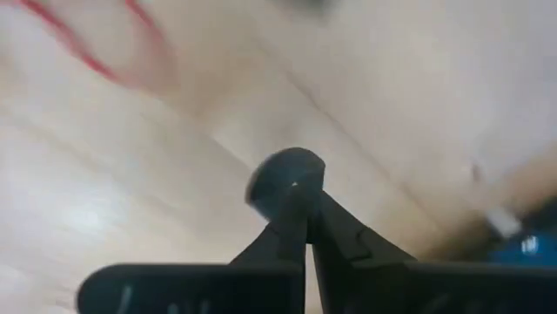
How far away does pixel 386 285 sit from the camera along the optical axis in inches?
1.74

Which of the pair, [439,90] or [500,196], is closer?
[439,90]

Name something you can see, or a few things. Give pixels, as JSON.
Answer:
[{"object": "dark band", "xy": [287, 177]}]

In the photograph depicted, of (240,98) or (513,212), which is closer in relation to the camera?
(240,98)

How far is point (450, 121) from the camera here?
14.4 centimetres

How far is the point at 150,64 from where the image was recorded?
4.58 inches

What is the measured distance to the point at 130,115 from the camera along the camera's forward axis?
4.96 inches

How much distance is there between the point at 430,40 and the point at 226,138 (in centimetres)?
10.2

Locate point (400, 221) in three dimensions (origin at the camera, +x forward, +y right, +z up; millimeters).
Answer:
(177, 78, -41)

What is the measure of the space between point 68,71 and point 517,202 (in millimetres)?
256

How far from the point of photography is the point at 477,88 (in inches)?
5.39

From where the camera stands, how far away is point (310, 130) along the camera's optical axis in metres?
0.139

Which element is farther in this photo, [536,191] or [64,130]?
[536,191]

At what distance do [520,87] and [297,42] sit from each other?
0.115 m

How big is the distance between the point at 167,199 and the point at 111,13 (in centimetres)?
8.9

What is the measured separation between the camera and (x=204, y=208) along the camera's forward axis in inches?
6.14

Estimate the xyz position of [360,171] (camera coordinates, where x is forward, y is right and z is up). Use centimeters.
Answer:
(15.4, 4.6, -0.8)

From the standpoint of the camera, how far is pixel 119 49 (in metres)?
0.112
